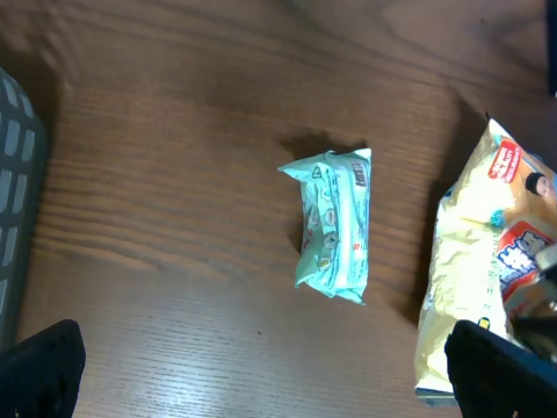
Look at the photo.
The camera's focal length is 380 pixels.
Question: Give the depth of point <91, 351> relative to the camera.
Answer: ~29.8 cm

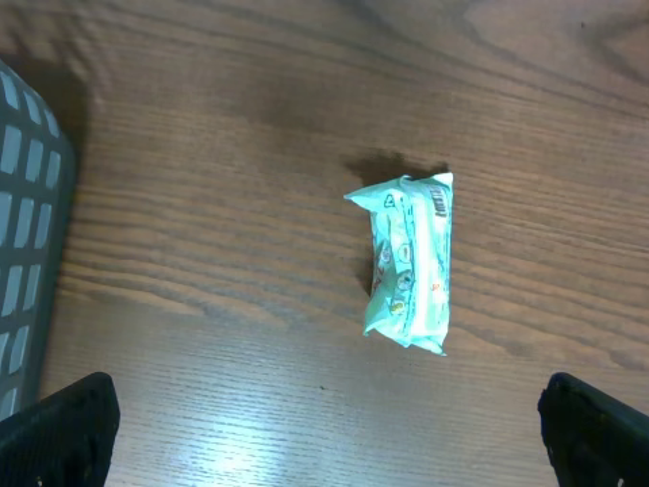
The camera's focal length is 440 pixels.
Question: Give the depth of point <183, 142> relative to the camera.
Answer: ~31.9 cm

